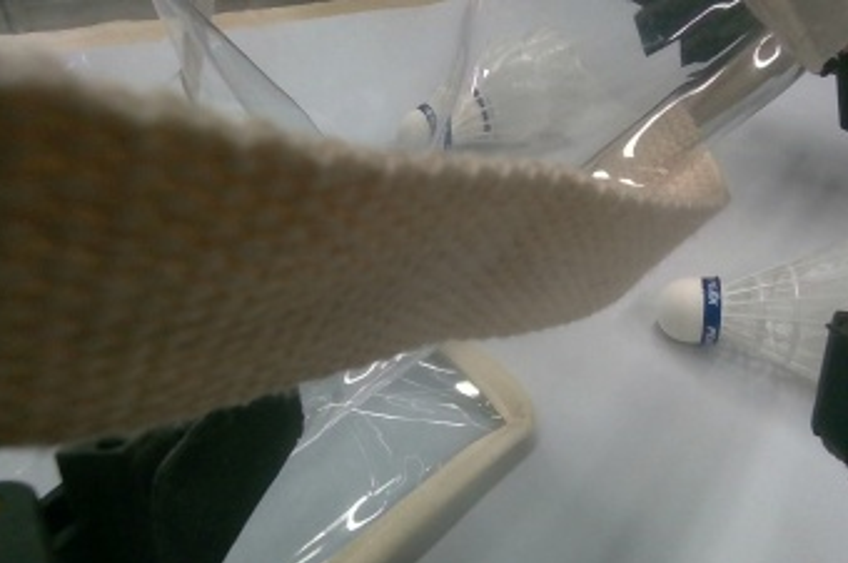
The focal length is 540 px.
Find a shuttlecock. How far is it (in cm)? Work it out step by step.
Location: (764, 312)
Edges: (778, 266), (804, 375)
Size in the image = √((804 − 778)² + (375 − 266)²) = 112 px
True size ≈ 4.1 cm
Distance from the camera = focal length × true size ÷ size in the image = 540 × 4.1 ÷ 112 = 19.8 cm
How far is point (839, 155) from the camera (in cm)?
38.5
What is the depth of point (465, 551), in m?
0.147
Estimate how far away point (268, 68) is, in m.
0.370
